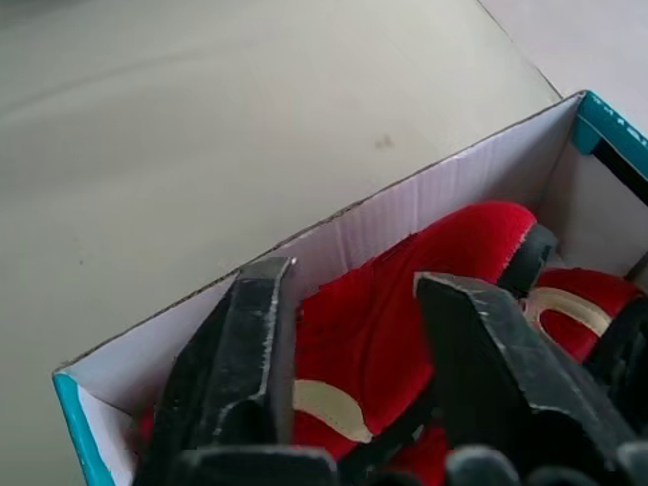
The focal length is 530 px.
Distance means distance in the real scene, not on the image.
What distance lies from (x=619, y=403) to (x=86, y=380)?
0.188m

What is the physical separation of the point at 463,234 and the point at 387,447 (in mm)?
78

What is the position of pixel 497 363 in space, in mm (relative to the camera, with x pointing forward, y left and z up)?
(68, -22, -16)

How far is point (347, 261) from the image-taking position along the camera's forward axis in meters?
0.214

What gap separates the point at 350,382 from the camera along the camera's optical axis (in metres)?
0.180

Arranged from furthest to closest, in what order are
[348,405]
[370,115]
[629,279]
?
[370,115] > [629,279] > [348,405]

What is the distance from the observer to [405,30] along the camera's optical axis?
1.210ft

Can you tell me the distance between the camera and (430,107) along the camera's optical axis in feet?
1.091

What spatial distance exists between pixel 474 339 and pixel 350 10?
1.174ft

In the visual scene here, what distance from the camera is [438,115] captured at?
328mm

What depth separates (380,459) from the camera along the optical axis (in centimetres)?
17.2

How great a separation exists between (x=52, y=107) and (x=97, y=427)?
0.887 ft

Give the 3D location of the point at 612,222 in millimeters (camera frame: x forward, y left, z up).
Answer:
(226, -124, 9)

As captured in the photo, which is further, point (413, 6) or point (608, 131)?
point (413, 6)

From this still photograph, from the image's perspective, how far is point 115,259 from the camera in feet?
0.959

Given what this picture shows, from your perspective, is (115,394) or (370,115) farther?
(370,115)

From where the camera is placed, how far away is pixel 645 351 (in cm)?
19.6

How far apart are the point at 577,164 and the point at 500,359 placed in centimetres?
18.7

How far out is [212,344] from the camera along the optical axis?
0.069 m

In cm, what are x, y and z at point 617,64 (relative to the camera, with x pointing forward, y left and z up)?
(33.5, -18.6, 11.3)

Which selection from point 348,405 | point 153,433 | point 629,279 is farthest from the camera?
point 629,279

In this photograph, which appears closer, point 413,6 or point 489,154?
point 489,154

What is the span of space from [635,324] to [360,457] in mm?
113
